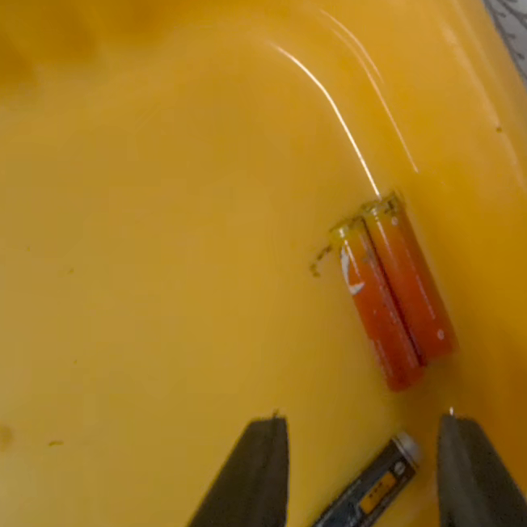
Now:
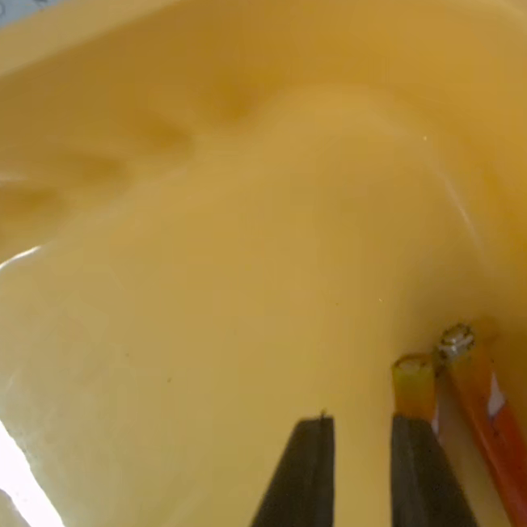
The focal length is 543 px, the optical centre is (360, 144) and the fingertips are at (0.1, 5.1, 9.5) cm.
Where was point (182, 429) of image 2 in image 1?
[92, 322]
